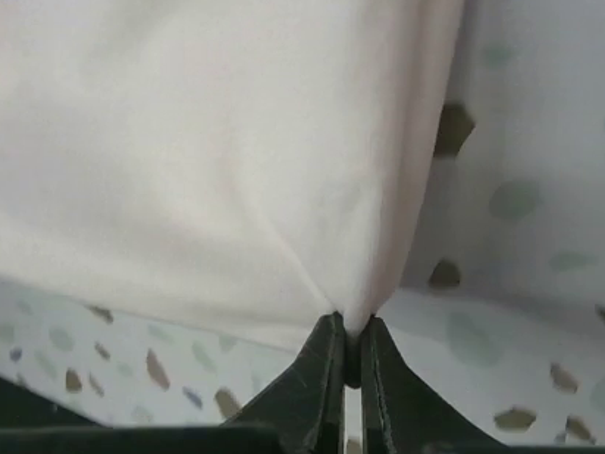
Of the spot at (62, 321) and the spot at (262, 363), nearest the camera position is the spot at (262, 363).
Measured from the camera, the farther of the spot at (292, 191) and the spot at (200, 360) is the spot at (200, 360).
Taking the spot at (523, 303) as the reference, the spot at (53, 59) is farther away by 4 cm.
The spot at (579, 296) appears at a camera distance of 14 cm.
